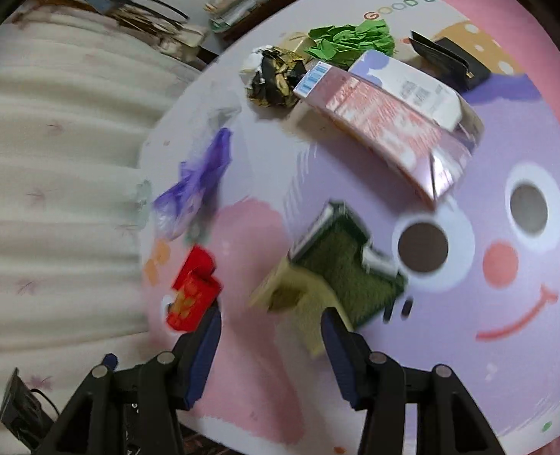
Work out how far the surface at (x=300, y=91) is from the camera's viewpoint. about 165 mm
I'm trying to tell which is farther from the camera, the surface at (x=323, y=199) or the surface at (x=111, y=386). the surface at (x=323, y=199)
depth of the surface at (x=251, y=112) about 268 mm
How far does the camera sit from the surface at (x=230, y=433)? about 238 mm
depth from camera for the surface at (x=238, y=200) about 263 mm
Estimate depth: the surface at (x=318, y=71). about 155 mm
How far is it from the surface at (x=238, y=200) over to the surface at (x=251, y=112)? about 114 mm
